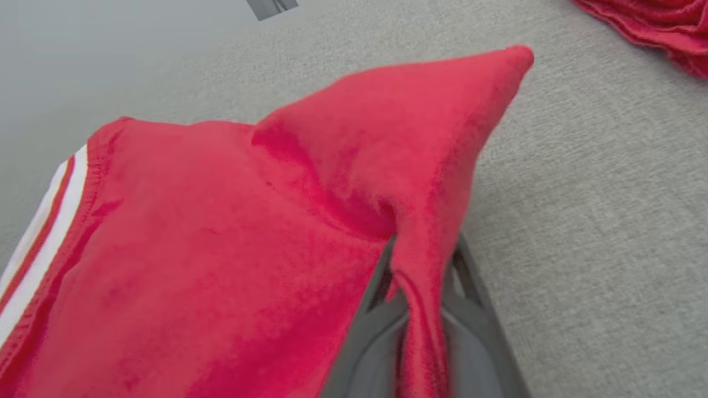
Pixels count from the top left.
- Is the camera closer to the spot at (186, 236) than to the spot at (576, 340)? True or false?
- false
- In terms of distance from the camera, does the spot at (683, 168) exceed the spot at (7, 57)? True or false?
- false
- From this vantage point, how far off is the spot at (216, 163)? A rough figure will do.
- 0.18 meters
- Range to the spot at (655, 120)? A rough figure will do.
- 0.15 meters
